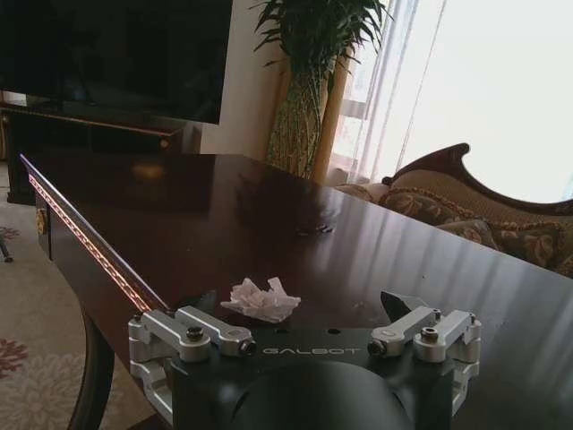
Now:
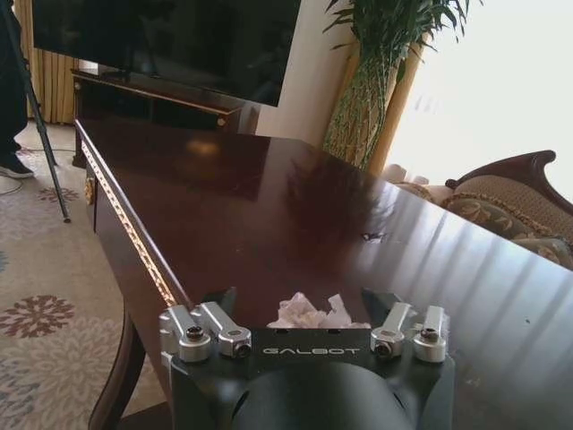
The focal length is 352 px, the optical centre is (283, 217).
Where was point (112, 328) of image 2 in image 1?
[72, 362]
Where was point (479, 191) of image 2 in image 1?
[410, 185]
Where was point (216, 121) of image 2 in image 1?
[159, 143]
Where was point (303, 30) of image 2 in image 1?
[235, 50]
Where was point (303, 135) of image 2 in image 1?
[247, 150]
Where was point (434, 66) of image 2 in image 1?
[360, 76]
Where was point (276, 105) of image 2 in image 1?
[217, 123]
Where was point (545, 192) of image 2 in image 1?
[465, 179]
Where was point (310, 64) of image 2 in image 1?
[246, 81]
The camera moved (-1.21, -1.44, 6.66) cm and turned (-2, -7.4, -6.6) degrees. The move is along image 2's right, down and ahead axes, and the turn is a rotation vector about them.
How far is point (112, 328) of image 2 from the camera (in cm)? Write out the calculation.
Same point in image 1: (72, 362)
Lens distortion: small
Corrected for the turn = (72, 362) rotated by (2, 7.4, 6.6) degrees = (119, 318)
Disparity in y = 318 - 328 = -10 px
Pixels from centre = 318 - 217 = 101 px
Depth = (focal length * move down - pixels from centre * move ahead) / disparity = (352 * (-1.44) - 101 * 6.66) / (-10) = (-506.88 - 672.66) / (-10) = -1179.54 / (-10) = 118.0 cm
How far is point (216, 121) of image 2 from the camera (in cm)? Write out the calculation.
Same point in image 1: (159, 143)
Lens distortion: small
Corrected for the turn = (159, 143) rotated by (2, 7.4, 6.6) degrees = (217, 122)
Disparity in x = 217 - 216 = 1 px, too small to triangulate
Estimated depth: about 224.3 cm
